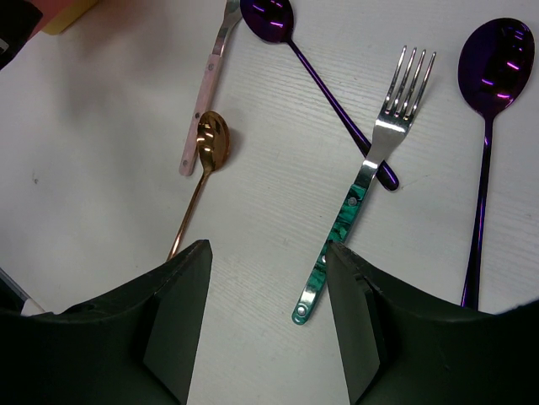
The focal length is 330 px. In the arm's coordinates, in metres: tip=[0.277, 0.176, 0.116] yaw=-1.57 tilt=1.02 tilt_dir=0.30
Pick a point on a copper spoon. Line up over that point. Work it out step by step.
Copper spoon: at (210, 139)
Where the gripper would land: (334, 241)
Error right in the picture ≈ -0.096 m
Error up in the picture ≈ 0.085 m
Picture right, in the arm's axes = (cos(yaw), sin(yaw)) = (cos(-1.57), sin(-1.57)) = (0.001, -1.000)
Picture up, in the arm's axes = (-sin(yaw), cos(yaw)) = (1.000, 0.001)
Move = error right × picture right + error up × picture up = -0.096 × (0.001, -1.000) + 0.085 × (1.000, 0.001) = (0.085, 0.096) m
Goal = tip + move = (0.277, 0.176) + (0.085, 0.096) = (0.362, 0.272) m
Distance to move = √(0.085² + 0.096²) = 0.128 m
Lined up to begin with (within 0.02 m)? 0.128 ≥ 0.02, so no
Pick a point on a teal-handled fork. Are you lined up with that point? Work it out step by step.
Teal-handled fork: at (370, 169)
Where the gripper would land: (334, 241)
Error right in the picture ≈ 0.030 m
Error up in the picture ≈ 0.052 m
Picture right, in the arm's axes = (cos(yaw), sin(yaw)) = (cos(-1.57), sin(-1.57)) = (0.001, -1.000)
Picture up, in the arm's axes = (-sin(yaw), cos(yaw)) = (1.000, 0.001)
Move = error right × picture right + error up × picture up = 0.030 × (0.001, -1.000) + 0.052 × (1.000, 0.001) = (0.052, -0.030) m
Goal = tip + move = (0.277, 0.176) + (0.052, -0.030) = (0.329, 0.146) m
Distance to move = √(0.052² + (-0.030)²) = 0.060 m
Lined up (within 0.02 m)? 0.060 ≥ 0.02, so no
